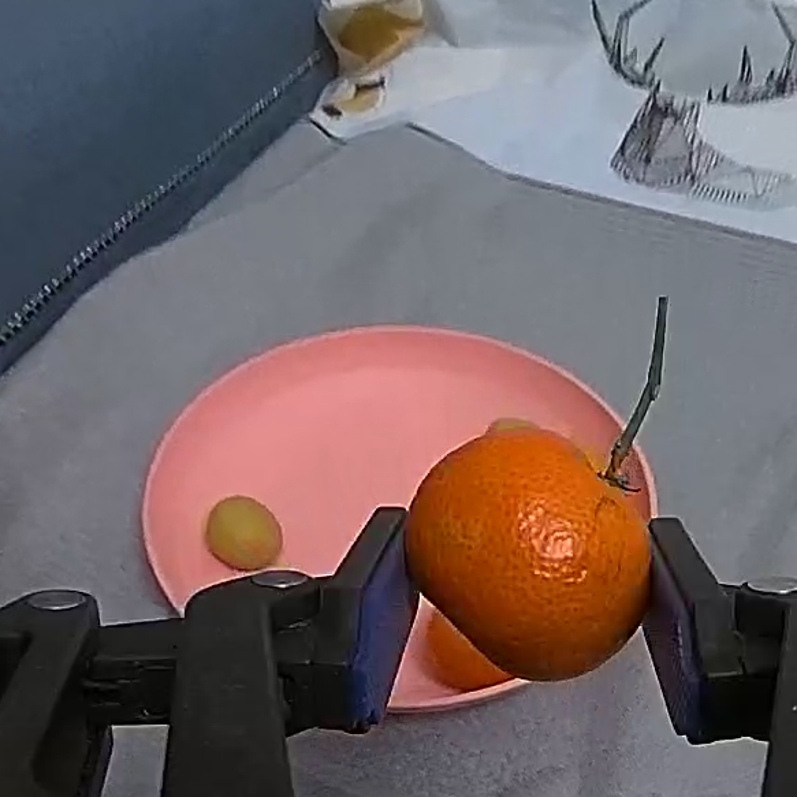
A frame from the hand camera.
If the small yellow fruit at (239, 527) were knocked straight sideways toward the closer of the photo's left and right edges, which edge would it head for, left or right? left
To make the small yellow fruit at (239, 527)'s bounding box enclose the orange at (521, 544) as well, do you extend it on the left or right side? right
